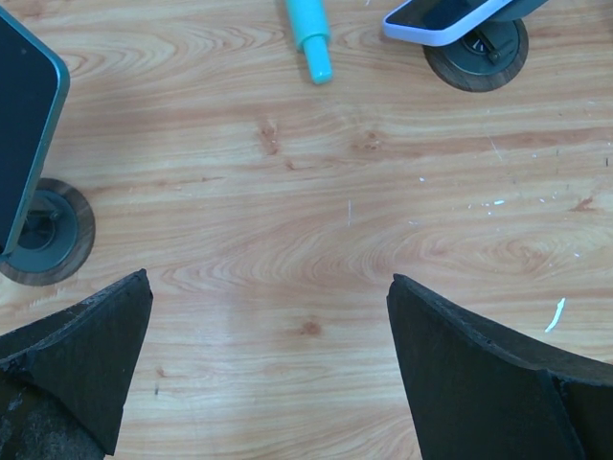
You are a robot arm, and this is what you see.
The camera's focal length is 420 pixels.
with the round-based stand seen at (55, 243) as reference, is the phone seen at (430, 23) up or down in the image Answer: up
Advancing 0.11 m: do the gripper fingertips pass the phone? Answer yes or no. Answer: no
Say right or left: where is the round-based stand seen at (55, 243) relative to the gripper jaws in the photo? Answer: left
